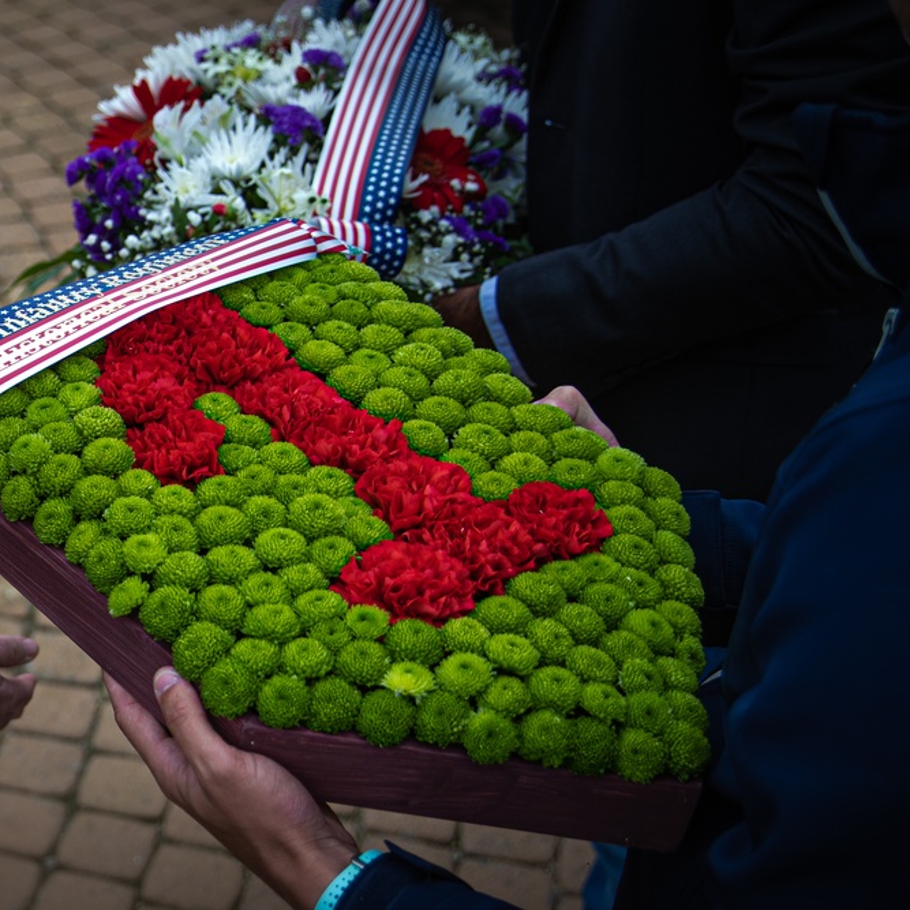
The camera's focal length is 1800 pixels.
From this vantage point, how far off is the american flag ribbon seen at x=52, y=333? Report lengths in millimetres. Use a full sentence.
The photo places the american flag ribbon seen at x=52, y=333 at a depth of 1229 mm.
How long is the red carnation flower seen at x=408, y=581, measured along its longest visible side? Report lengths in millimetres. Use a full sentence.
Along its longest axis, the red carnation flower seen at x=408, y=581 measures 79 mm.
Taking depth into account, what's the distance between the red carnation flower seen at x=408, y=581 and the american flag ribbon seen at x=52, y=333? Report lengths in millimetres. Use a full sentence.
The distance from the red carnation flower seen at x=408, y=581 to the american flag ribbon seen at x=52, y=333 is 314 mm.
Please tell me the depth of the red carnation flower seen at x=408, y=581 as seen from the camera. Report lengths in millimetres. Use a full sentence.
The photo places the red carnation flower seen at x=408, y=581 at a depth of 1100 mm.
